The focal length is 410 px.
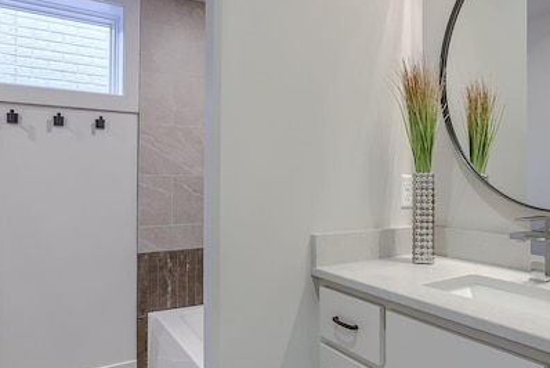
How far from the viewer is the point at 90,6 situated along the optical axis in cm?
270

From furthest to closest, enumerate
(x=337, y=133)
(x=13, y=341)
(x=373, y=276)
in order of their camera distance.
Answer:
(x=13, y=341) > (x=337, y=133) > (x=373, y=276)

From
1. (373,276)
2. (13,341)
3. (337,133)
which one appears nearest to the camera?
(373,276)

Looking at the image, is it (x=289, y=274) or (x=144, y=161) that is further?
(x=144, y=161)

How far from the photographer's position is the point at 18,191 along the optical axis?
2418 mm

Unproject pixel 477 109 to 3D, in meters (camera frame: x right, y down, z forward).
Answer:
(0.73, -0.27, 1.44)

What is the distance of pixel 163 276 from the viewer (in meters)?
2.75

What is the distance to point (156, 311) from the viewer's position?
268 centimetres

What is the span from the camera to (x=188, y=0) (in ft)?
9.42

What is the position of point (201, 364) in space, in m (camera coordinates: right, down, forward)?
(-0.31, 0.77, 1.77)

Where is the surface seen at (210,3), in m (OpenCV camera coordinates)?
(-0.18, -0.53, 1.28)

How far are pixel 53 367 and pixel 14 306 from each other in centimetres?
42

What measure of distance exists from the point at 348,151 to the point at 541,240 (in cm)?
66

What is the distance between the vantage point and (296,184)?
1343mm

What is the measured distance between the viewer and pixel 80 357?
252 cm

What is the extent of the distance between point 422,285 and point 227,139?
0.69 m

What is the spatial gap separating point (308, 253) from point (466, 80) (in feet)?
2.83

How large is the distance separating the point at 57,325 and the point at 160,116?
1383mm

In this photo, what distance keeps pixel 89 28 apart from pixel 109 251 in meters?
1.41

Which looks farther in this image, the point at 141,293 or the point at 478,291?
the point at 141,293

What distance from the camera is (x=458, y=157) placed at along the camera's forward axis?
1511mm

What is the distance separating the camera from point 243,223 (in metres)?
1.26

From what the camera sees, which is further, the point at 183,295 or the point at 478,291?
the point at 183,295
